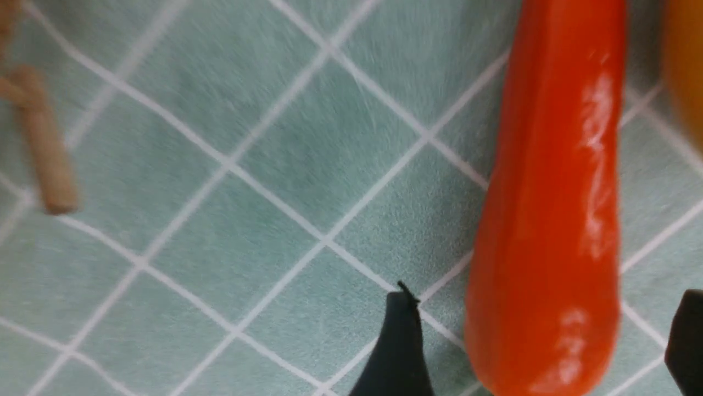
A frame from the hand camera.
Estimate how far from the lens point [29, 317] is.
Roughly 18.8 cm from the viewpoint.
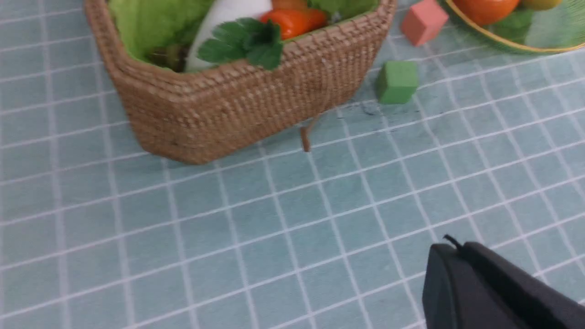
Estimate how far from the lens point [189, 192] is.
Roughly 40.1 cm from the viewpoint.
